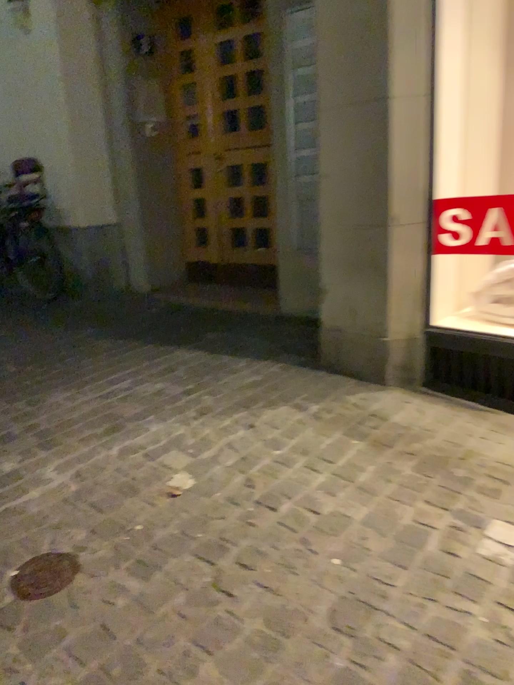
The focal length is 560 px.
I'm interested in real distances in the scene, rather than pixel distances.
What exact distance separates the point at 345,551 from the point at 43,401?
67.7 inches

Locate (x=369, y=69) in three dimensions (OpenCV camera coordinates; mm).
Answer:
(488, -1140, 2422)

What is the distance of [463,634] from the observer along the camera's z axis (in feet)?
4.47

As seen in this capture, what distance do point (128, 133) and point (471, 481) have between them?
356 cm

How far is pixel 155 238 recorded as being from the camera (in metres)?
4.66

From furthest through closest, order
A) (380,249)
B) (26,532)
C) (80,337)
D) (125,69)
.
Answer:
(125,69)
(80,337)
(380,249)
(26,532)

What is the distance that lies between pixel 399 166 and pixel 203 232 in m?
2.31

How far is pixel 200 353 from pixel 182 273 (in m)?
1.71

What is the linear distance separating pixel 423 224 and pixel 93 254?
9.05ft

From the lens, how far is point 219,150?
4.26 metres

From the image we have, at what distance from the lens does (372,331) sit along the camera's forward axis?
2.73 metres

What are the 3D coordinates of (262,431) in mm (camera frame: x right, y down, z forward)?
(27, 401, 2359)

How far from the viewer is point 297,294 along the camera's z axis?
11.8 ft

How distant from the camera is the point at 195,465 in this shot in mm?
2121

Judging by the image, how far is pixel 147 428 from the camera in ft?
7.91

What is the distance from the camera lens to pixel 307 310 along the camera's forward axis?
360 centimetres

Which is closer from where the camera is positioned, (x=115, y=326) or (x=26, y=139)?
(x=115, y=326)

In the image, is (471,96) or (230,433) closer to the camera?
(230,433)

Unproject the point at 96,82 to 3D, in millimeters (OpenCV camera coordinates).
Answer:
(-1183, -1870, 4184)

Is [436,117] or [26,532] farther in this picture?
[436,117]

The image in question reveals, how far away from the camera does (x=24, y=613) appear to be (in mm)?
1485

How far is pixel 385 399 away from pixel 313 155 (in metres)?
1.45

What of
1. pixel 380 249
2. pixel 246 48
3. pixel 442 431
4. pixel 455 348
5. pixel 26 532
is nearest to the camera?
pixel 26 532
